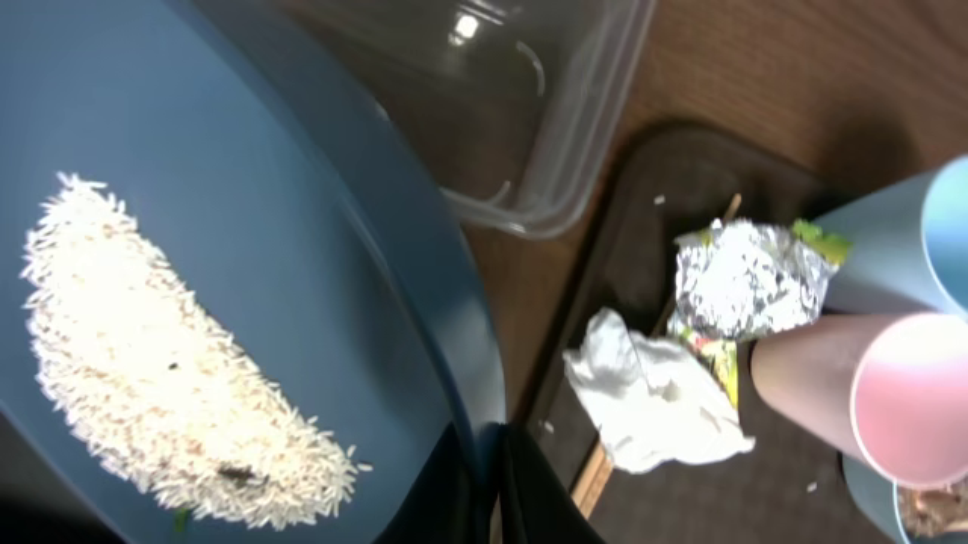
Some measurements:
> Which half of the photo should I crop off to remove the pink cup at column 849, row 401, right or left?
right
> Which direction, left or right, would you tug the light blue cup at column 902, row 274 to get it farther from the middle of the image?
right
